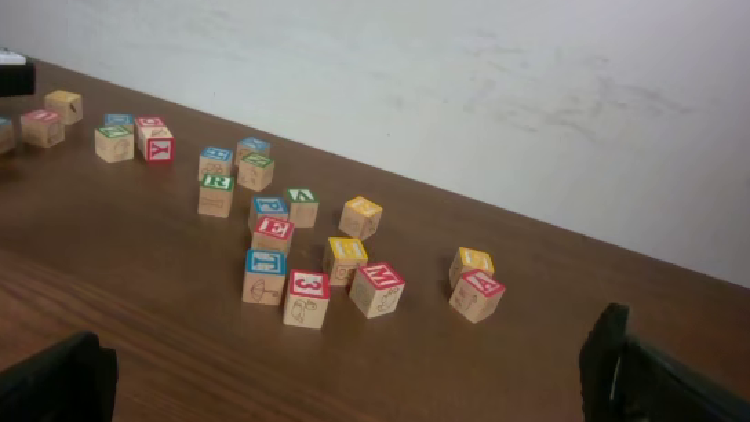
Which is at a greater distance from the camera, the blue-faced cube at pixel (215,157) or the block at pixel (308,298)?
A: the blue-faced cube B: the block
A
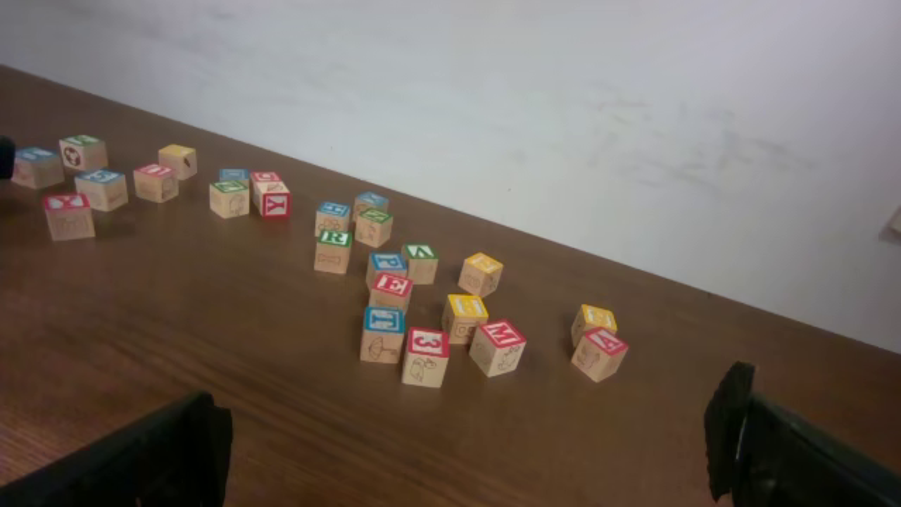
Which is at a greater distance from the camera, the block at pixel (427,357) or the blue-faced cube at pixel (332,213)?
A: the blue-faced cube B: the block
A
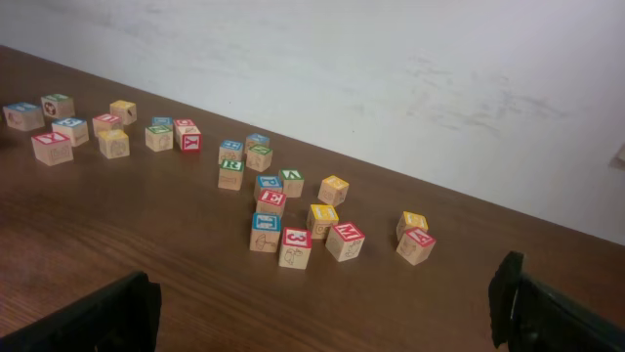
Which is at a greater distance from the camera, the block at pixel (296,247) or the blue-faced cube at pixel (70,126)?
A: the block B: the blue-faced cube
B
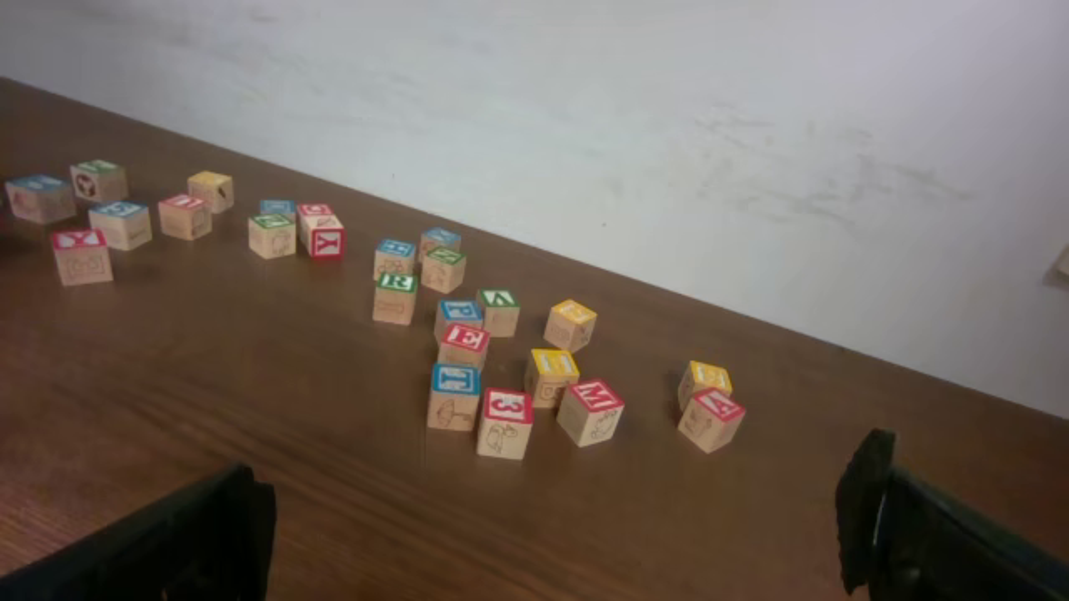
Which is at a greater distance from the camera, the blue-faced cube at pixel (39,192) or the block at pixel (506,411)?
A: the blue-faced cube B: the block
A
